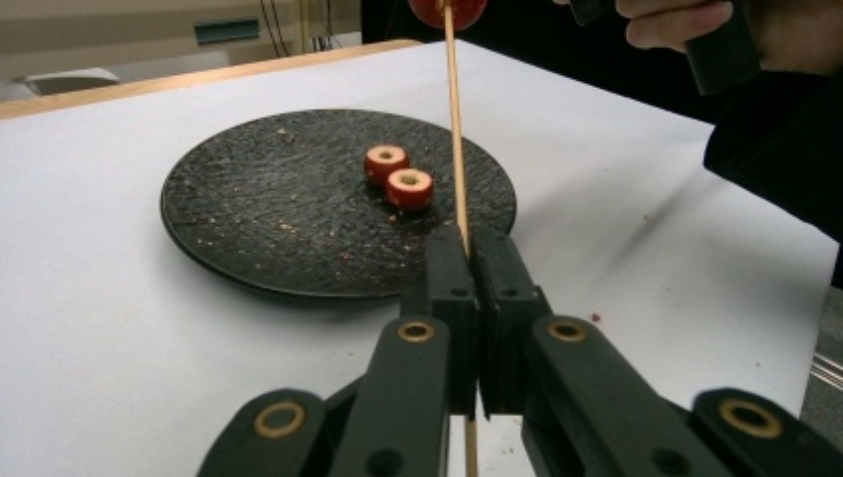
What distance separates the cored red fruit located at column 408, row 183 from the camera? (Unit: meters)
0.274 meters

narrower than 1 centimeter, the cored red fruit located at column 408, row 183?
nope

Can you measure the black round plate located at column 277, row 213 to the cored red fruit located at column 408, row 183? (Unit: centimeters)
8.2 centimeters

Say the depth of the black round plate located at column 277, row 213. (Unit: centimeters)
25.3 centimeters

